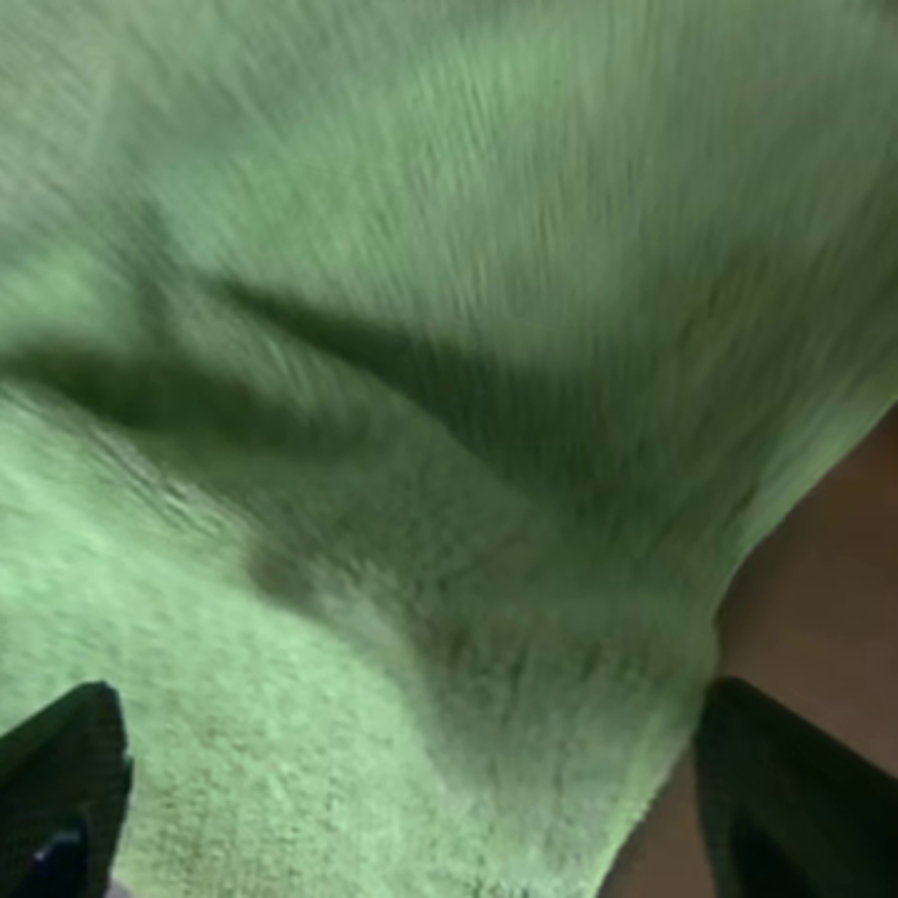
Is the cloth at pixel (248, 357) leftwards compared to the claw? Return JSON. -> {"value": true}
If we only count the gripper's forward direction, how far is the cloth at pixel (248, 357) from the fingertips in centimetres? Return JSON. -> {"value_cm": 7.8}
In the tool frame, what's the up-or-down component of the offset to the cloth at pixel (248, 357) from the tool axis in centimetres? Return JSON. Use signs: + is down. -> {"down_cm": -2.1}
